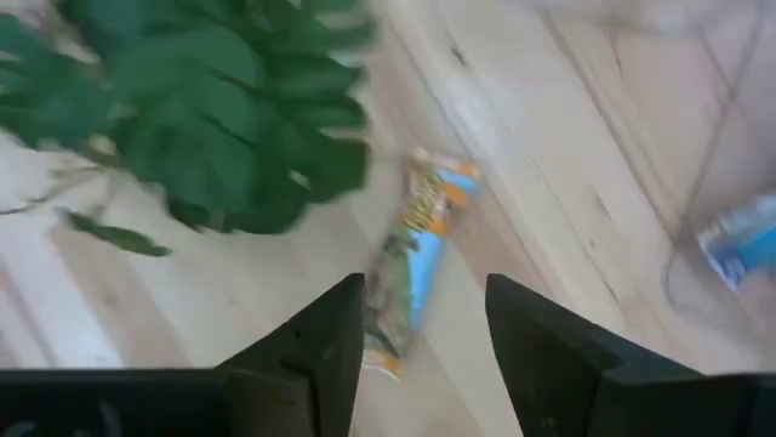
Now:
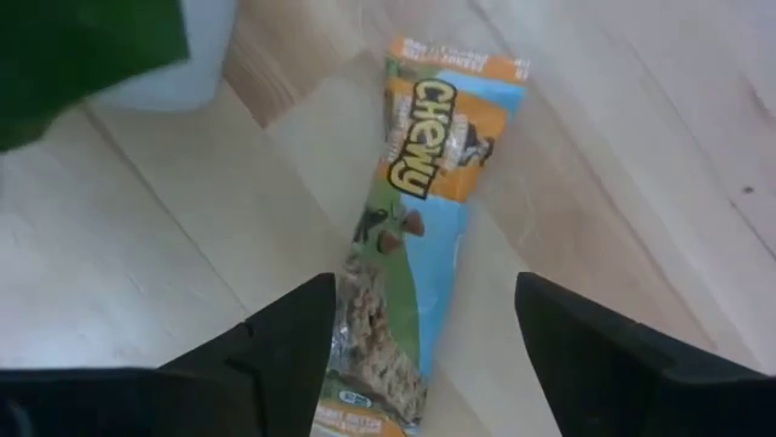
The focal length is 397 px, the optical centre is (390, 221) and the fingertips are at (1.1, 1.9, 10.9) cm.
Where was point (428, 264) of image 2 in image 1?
[421, 267]
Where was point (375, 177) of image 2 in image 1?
[396, 219]
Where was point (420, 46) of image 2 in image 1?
[425, 153]
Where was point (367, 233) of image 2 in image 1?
[388, 247]
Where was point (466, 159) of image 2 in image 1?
[444, 215]
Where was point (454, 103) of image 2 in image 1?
[440, 185]
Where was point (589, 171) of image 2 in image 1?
[511, 228]
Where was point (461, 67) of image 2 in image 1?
[446, 166]
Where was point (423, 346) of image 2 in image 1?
[413, 312]
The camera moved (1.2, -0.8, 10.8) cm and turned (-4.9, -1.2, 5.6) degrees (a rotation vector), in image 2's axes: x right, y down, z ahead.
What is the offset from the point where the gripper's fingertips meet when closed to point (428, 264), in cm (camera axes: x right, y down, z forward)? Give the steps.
In image 1: (421, 267)
Lens distortion: small
With the camera's turn undone = (421, 267) rotated by (4.9, 1.2, -5.6) degrees = (432, 229)
Shift in y = 229 − 264 = -35 px
Pixels from centre = 229 − 221 = 8 px
Depth = (focal length × move down − pixels from centre × move ahead) / shift = (397 × (-0.8) − 8 × 10.8) / (-35) = (-317.6 − 86.4) / (-35) = -404 / (-35) = 11.5 cm
Right of the camera = (x − centre x) × depth / focal length = (428 − 390) × 11.5 / 397 = 1.1 cm
Down from the camera = (y − centre y) × depth / focal length = (264 − 221) × 11.5 / 397 = 1.2 cm
From the fingertips = (right, down, depth) − fingertips = (1.1, 1.2, 11.5) − (1.1, 1.9, 10.9) = (0.0, -0.7, 0.6) cm
Would closing now pinch that exact spot? maybe
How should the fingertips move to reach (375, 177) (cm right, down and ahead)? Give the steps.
In image 1: (396, 219)
Lens distortion: small
With the camera's turn undone = (396, 219) rotated by (4.9, 1.2, -5.6) degrees = (402, 184)
Shift in x = 402 − 375 = 27 px
Pixels from centre = 402 − 390 = 12 px
Depth = (focal length × move right − pixels from centre × move ahead) / shift = (397 × 1.2 − 12 × 10.8) / 27 = (476.4 − 129.6) / 27 = 346.8 / 27 = 12.8 cm
Right of the camera = (x − centre x) × depth / focal length = (375 − 390) × 12.8 / 397 = -0.5 cm
Down from the camera = (y − centre y) × depth / focal length = (177 − 221) × 12.8 / 397 = -1.4 cm
From the fingertips = (right, down, depth) − fingertips = (-0.5, -1.4, 12.8) − (1.1, 1.9, 10.9) = (-1.6, -3.3, 1.9) cm
Would closing now pinch that exact spot? no
